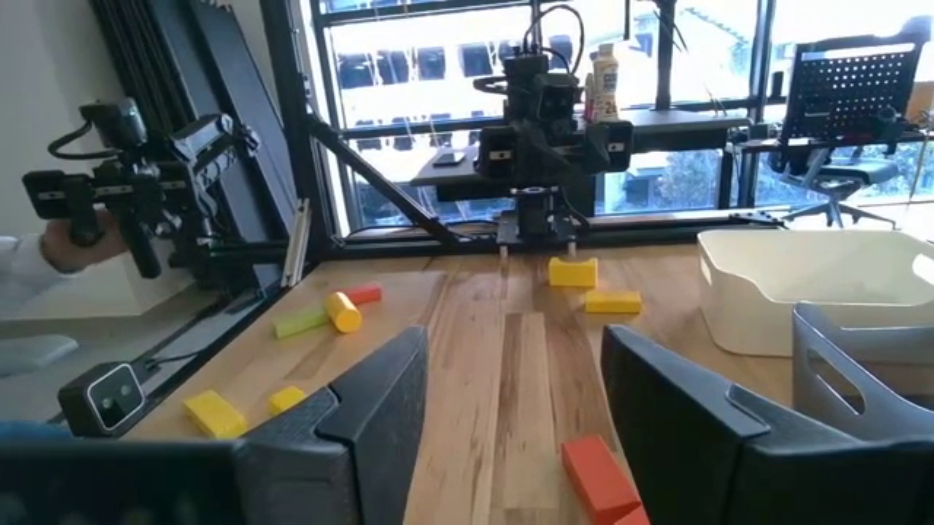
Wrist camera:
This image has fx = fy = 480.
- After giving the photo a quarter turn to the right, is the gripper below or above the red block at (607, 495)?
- Above
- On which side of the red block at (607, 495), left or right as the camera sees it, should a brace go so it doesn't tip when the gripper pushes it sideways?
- Right
